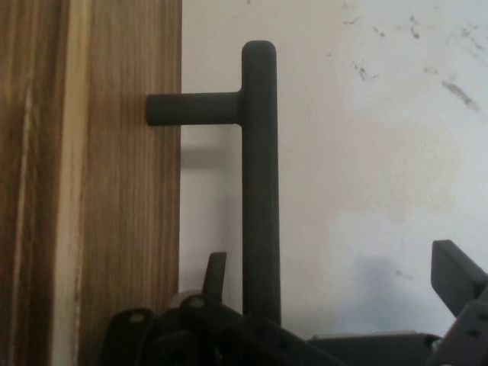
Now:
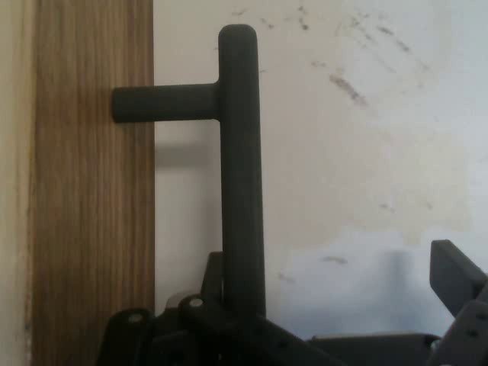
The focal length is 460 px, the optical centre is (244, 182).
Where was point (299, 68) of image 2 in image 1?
[414, 73]
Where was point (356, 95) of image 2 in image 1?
[471, 100]
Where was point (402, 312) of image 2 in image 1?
out of view
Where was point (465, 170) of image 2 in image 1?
out of view
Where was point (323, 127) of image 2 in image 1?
[439, 130]
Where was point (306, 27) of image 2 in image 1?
[421, 35]
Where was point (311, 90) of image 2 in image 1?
[426, 94]
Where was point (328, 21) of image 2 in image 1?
[442, 30]
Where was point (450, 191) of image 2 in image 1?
out of view
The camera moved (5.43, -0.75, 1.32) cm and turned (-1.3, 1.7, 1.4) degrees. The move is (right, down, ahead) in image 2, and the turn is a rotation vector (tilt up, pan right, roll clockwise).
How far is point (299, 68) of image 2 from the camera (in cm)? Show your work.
In image 1: (414, 73)
Lens distortion: small
Without the rotation = (414, 73) rotated by (1.3, -1.7, -1.4) degrees = (397, 59)
Disparity in x = 397 − 299 = 98 px
Pixels from centre = 397 − 244 = 153 px
Depth = (focal length × move right − pixels from centre × move ahead) ÷ disparity = (460 × 5.43 − 153 × 1.32) ÷ 98 = (2497.8 − 201.96) ÷ 98 = 2295.84 ÷ 98 = 23.4 cm
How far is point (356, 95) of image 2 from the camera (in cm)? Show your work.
In image 1: (471, 100)
Lens distortion: small
Without the rotation = (471, 100) rotated by (1.3, -1.7, -1.4) degrees = (453, 85)
Disparity in x = 453 − 356 = 97 px
Pixels from centre = 453 − 244 = 209 px
Depth = (focal length × move right − pixels from centre × move ahead) ÷ disparity = (460 × 5.43 − 209 × 1.32) ÷ 97 = (2497.8 − 275.88) ÷ 97 = 2221.92 ÷ 97 = 22.9 cm
